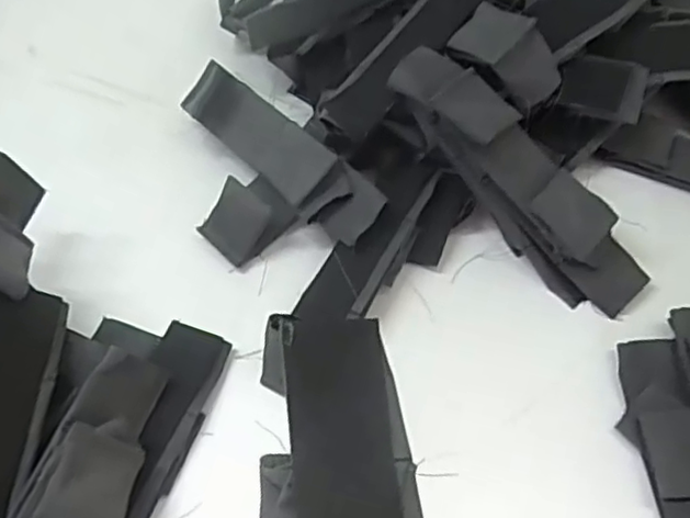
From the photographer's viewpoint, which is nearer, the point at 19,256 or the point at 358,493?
the point at 358,493

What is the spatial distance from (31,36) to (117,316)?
1.043 feet

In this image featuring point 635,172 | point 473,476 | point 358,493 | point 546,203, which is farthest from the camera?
point 635,172

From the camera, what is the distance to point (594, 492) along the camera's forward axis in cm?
42.2

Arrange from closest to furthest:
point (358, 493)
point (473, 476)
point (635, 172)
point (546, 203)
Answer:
point (358, 493) < point (473, 476) < point (546, 203) < point (635, 172)

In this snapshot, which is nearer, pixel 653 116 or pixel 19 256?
pixel 19 256

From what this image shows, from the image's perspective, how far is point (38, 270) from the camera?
19.89 inches

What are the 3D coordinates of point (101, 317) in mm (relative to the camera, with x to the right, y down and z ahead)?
(-164, 40, 489)

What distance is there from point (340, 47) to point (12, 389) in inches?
13.58

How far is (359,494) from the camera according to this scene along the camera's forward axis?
240 mm

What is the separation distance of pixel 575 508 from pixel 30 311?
0.349m

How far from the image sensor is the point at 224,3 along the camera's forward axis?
61.8 centimetres

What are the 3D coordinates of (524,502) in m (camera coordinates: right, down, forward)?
(0.109, 0.147, 0.423)

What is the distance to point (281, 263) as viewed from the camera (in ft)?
1.686

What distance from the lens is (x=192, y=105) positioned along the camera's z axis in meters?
0.563

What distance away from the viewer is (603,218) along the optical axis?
1.590ft

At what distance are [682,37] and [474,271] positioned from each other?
0.259 metres

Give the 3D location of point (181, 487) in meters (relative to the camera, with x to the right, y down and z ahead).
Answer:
(-0.098, 0.138, 0.434)

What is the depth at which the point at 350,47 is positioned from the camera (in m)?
0.573

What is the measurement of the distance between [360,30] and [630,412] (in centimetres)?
35.2

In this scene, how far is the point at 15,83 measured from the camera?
0.625 meters

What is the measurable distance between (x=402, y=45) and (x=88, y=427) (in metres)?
0.336

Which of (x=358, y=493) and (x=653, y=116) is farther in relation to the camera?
(x=653, y=116)
